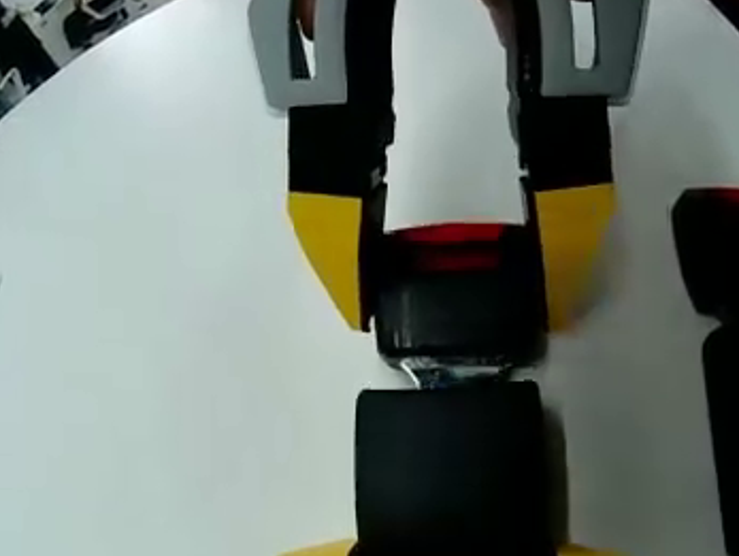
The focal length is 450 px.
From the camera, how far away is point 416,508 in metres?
0.097

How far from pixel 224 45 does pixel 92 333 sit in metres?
0.240

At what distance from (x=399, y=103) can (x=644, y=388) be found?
173 mm

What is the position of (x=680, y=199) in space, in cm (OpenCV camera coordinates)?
(11.4, -3.3, 13.8)

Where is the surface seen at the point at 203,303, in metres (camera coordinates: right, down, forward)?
(-0.072, 0.009, 0.185)

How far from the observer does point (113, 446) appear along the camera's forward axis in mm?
165

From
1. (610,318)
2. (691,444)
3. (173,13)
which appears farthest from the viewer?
(173,13)

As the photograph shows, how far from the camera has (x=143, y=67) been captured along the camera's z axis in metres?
0.352

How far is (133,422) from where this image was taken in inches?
6.59

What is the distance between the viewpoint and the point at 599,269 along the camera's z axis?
14.6cm

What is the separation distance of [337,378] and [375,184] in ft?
0.224

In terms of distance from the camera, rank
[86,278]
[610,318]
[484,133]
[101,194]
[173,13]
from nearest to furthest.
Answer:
1. [610,318]
2. [484,133]
3. [86,278]
4. [101,194]
5. [173,13]

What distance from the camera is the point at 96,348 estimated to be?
7.61 inches

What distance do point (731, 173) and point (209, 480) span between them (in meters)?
0.253

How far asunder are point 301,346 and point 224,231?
0.247 ft

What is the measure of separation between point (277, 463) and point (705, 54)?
31.5 centimetres

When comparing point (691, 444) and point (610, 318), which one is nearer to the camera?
point (691, 444)

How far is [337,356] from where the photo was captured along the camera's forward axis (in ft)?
0.514

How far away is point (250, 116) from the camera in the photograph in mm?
246

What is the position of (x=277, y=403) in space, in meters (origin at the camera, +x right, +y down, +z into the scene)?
(-0.033, 0.043, 0.154)

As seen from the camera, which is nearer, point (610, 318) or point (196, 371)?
point (610, 318)

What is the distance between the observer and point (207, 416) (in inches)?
6.26

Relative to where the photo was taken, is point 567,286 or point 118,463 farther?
point 118,463
